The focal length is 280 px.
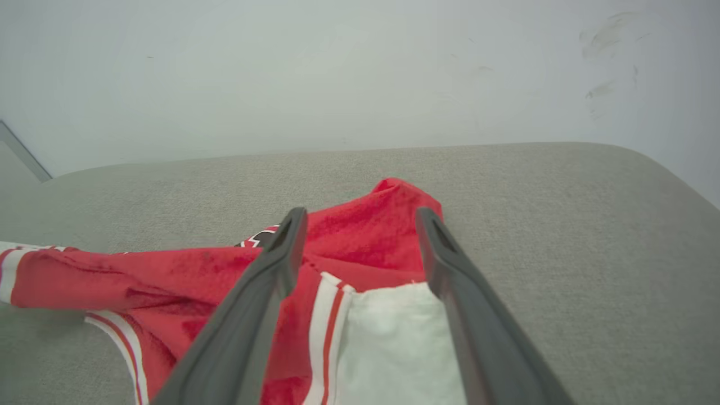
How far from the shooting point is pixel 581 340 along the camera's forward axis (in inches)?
7.03

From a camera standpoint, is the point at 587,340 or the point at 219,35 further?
the point at 219,35

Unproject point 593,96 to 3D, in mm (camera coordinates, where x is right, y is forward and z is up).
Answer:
(430, 488, 189)

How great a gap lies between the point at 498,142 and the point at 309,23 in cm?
42.9

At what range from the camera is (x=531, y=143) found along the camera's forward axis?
0.42m

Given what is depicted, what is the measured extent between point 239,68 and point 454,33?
40.8 centimetres

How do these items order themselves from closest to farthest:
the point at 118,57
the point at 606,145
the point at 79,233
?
1. the point at 79,233
2. the point at 606,145
3. the point at 118,57

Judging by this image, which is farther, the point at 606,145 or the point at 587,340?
the point at 606,145

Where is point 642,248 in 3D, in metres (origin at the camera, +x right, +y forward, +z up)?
(0.249, 0.230, -0.043)

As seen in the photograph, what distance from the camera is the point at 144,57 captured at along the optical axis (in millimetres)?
551

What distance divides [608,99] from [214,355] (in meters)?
0.69

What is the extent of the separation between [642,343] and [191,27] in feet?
2.43

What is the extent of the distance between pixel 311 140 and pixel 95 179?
0.41 metres

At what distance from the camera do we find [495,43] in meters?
0.46

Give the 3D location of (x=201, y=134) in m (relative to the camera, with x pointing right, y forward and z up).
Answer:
(-0.373, 0.644, 0.154)

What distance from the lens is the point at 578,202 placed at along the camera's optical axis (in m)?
0.28

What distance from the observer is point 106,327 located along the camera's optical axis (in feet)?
0.73

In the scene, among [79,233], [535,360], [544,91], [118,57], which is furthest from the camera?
[118,57]

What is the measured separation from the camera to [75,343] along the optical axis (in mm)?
217

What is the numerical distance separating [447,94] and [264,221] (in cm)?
41.5

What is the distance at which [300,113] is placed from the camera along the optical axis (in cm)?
58.2

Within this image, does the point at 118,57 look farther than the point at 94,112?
No

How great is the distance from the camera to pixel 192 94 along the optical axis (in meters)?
0.59
